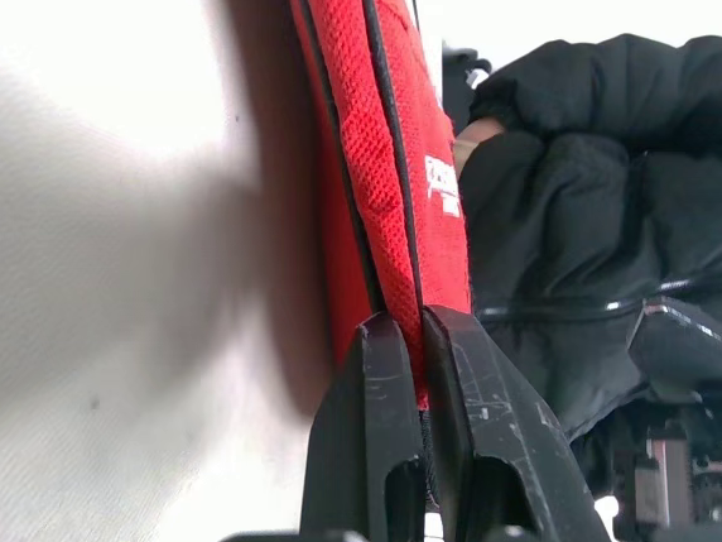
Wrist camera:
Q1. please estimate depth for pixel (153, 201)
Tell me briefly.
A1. From the lens, pixel (153, 201) is about 101 mm away.

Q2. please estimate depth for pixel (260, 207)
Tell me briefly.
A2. From the lens, pixel (260, 207) is about 144 mm away.

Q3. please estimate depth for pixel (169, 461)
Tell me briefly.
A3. From the lens, pixel (169, 461) is about 110 mm away.

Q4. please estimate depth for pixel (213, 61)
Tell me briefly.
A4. From the lens, pixel (213, 61) is about 119 mm away.

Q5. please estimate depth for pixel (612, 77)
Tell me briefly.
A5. From the lens, pixel (612, 77) is about 584 mm away.

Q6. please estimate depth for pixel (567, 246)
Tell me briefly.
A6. From the lens, pixel (567, 246) is about 522 mm away.

